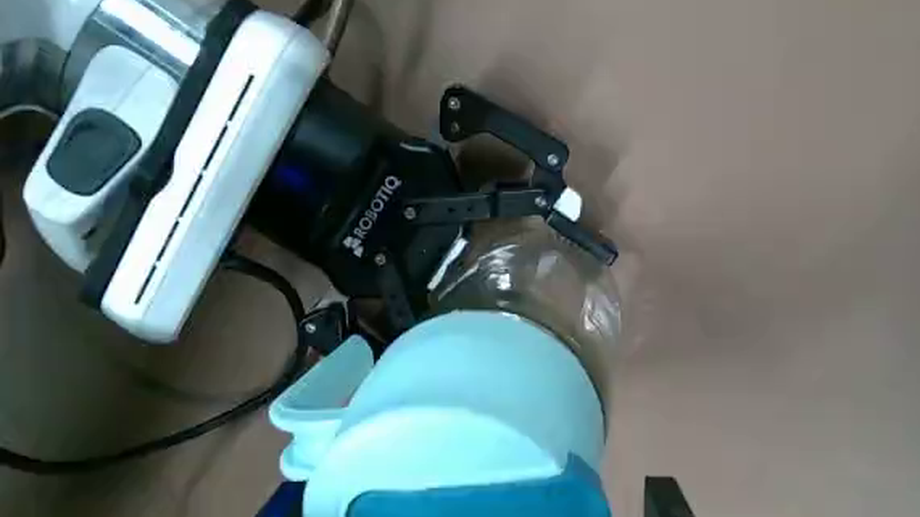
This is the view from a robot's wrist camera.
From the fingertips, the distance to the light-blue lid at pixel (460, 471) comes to 39 millimetres.
